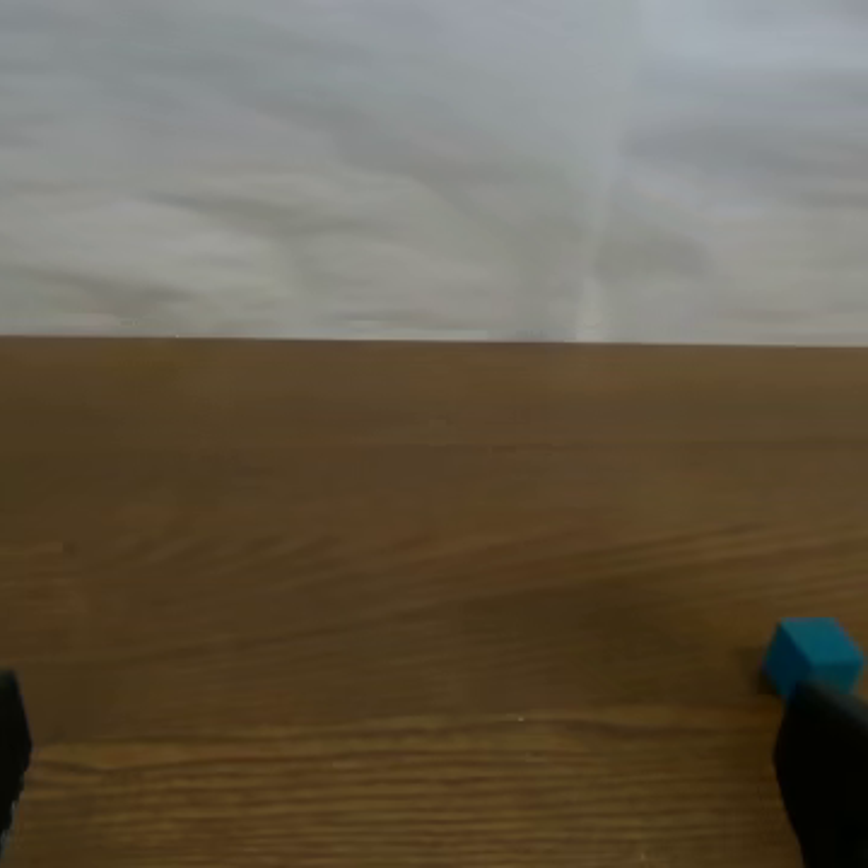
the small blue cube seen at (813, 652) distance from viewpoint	12.8 inches
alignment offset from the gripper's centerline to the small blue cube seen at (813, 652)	6.4 inches to the right and 6.0 inches down
